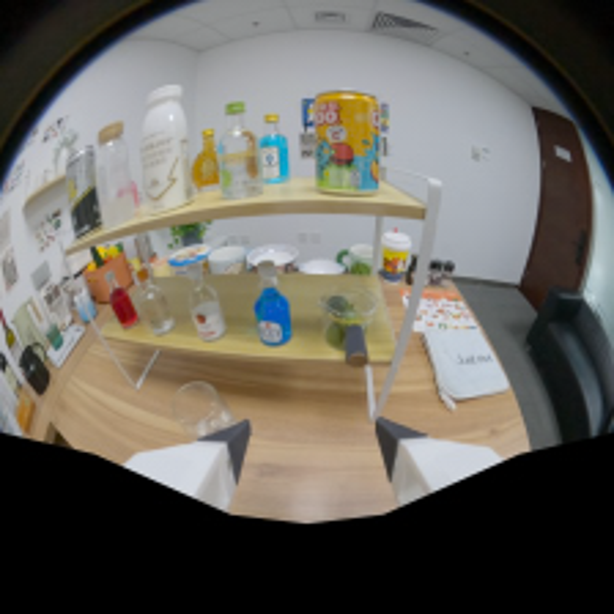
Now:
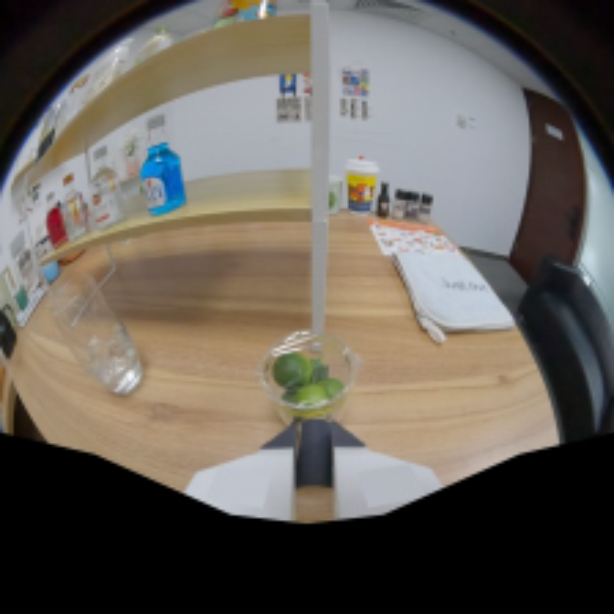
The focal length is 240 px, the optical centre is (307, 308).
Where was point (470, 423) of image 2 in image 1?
hidden
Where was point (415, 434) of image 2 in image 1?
hidden
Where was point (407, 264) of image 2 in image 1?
[432, 344]
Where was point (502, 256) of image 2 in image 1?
[514, 284]
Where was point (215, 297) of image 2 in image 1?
[289, 376]
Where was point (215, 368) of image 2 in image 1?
[303, 437]
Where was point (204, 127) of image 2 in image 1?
hidden
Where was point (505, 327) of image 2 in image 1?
[501, 391]
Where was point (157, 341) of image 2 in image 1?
[248, 414]
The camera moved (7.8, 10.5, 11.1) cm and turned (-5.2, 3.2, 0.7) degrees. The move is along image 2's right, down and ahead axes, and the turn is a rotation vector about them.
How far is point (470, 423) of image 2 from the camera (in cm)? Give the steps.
Match in image 1: hidden, so can't triangulate
Depth ≈ 18.3 cm
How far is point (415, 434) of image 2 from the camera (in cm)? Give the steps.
Match in image 1: hidden, so can't triangulate
Depth ≈ 18.5 cm
